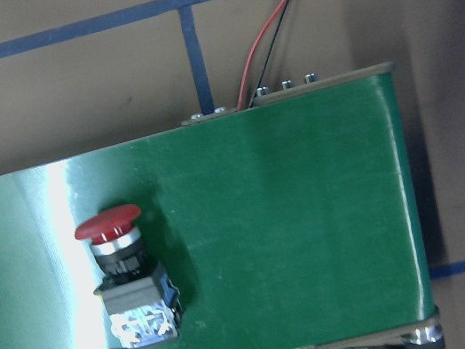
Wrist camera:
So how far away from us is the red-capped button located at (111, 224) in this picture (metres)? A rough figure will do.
0.23
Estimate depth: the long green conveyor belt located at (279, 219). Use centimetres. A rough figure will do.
25
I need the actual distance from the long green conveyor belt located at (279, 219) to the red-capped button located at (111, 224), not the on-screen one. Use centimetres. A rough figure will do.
10
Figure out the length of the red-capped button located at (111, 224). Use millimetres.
34
